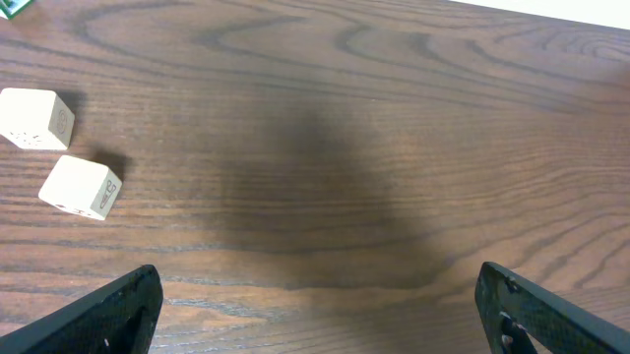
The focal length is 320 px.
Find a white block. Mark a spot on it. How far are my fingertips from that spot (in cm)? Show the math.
Where the fingertips would meet: at (311, 292), depth ≈ 9.5 cm
White block: at (82, 185), depth ≈ 20.1 cm
Forward = object depth - fingertip depth = 20.1 - 9.5 = 10.6 cm
Right of the fingertips ≈ -14.6 cm
Down from the fingertips ≈ -2.9 cm
Distance = √(forward² + right² + down²) = √(10.6² + (-14.6)² + (-2.9)²) = 18.3 cm
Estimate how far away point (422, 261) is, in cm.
26.8
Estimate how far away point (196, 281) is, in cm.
22.3
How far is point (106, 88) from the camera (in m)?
0.257
